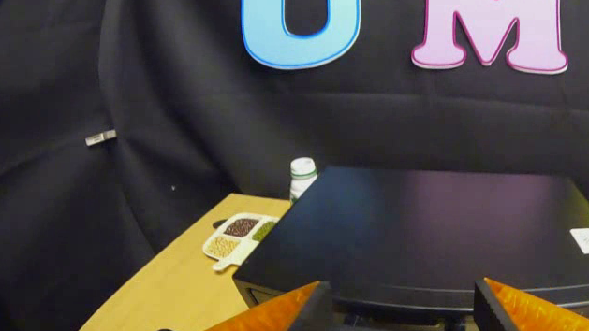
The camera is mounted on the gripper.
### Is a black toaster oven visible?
Yes

